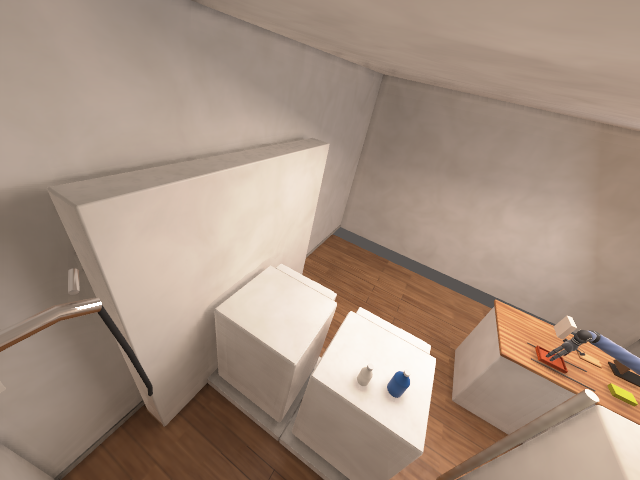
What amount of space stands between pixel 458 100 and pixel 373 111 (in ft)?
3.62

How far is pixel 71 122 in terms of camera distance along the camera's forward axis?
90.1cm

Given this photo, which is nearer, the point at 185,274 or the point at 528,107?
the point at 185,274

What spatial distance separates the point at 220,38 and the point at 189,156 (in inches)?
24.05

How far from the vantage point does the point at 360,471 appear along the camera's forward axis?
1583mm

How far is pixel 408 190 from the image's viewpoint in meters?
3.87

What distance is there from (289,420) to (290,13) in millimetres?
2466

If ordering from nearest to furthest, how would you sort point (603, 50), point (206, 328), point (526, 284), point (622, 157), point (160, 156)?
point (603, 50) → point (160, 156) → point (206, 328) → point (622, 157) → point (526, 284)

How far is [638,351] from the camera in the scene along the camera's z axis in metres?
3.19

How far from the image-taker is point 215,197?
1.30 meters

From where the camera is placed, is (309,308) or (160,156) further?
(309,308)

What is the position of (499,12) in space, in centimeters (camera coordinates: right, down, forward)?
(30.7, -38.9, 42.0)

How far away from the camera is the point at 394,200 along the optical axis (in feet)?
13.25

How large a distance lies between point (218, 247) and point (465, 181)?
3.41 meters

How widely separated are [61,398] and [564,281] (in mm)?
5177

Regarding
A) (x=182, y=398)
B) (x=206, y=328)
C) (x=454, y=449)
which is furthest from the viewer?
(x=454, y=449)

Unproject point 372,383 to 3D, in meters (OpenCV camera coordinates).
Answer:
(0.305, 0.835, 1.429)

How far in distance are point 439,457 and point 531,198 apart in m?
3.13

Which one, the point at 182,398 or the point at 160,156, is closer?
the point at 160,156

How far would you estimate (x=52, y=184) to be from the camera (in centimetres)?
92.7

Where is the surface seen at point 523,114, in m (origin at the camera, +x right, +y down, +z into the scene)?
(2.385, -1.471, 2.880)

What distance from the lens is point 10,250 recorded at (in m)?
0.90

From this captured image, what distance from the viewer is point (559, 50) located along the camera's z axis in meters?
0.55
